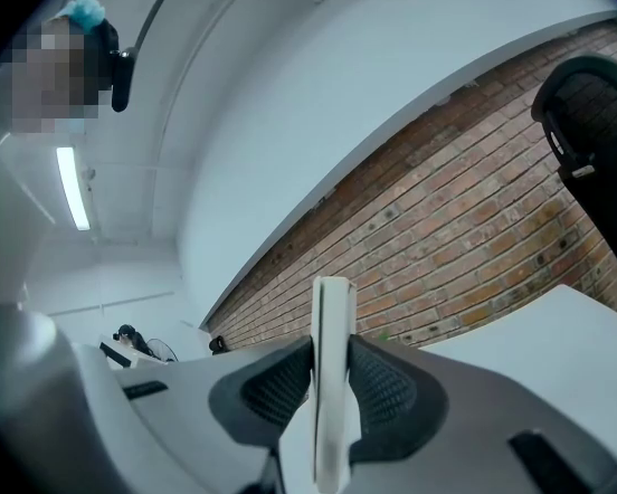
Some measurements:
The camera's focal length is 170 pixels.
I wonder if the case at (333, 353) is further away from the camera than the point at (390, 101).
no
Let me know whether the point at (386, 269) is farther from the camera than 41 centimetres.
yes
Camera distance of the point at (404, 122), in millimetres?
approx. 469 millimetres
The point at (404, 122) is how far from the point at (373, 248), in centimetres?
approx. 49.7 centimetres
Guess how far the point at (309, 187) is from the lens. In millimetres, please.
approx. 679 millimetres
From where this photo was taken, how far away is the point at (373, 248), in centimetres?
approx. 64.8 centimetres
